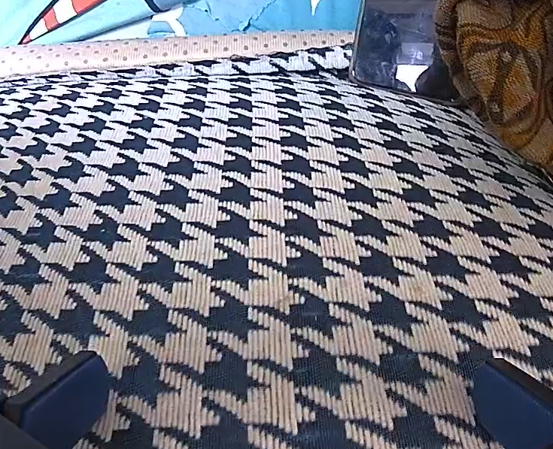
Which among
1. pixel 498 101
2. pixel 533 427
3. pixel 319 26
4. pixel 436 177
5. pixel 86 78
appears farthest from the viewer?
pixel 319 26

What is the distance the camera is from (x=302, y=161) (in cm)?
25.2

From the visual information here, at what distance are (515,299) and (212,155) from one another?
5.64 inches

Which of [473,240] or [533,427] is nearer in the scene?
[533,427]

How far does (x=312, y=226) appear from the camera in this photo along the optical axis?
21.2 centimetres

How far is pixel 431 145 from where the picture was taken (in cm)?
27.2

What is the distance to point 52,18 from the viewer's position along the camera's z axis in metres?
0.341

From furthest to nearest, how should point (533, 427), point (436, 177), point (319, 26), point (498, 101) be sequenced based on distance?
1. point (319, 26)
2. point (436, 177)
3. point (498, 101)
4. point (533, 427)

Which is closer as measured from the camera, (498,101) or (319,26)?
(498,101)

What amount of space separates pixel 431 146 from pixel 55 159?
181 millimetres

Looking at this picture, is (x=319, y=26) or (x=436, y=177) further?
(x=319, y=26)

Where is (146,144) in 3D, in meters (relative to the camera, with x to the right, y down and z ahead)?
(-0.061, -0.038, 0.256)

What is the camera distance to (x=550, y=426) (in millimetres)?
86

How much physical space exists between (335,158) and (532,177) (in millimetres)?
100

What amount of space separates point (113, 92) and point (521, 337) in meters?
0.248

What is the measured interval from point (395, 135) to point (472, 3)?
9.3 centimetres

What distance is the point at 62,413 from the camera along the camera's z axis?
0.325 ft

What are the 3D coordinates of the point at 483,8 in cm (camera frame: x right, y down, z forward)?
(7.9, -8.3, 19.5)

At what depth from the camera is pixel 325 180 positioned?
240 millimetres

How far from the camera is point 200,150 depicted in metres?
0.254

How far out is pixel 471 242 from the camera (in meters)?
0.211

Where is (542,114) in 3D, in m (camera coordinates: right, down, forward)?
(0.100, -0.042, 0.191)

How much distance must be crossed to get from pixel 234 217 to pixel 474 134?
0.158 metres
